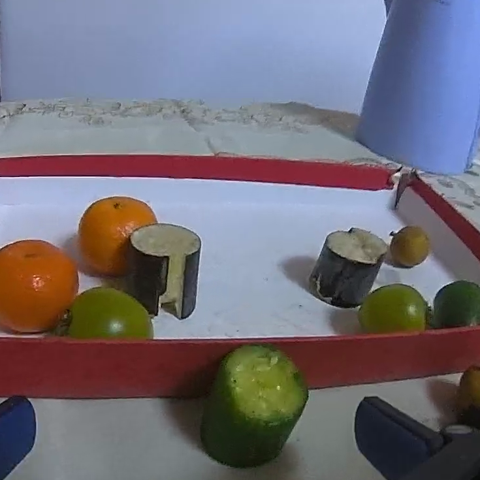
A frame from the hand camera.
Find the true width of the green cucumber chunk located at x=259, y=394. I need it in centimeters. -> 3.1 cm
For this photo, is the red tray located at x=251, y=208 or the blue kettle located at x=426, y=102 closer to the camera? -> the red tray
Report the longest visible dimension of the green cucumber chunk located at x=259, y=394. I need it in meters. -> 0.045 m
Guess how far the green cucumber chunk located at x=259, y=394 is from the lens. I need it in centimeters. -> 15.8 cm
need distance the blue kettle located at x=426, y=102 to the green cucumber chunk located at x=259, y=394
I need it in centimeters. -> 46.1 cm
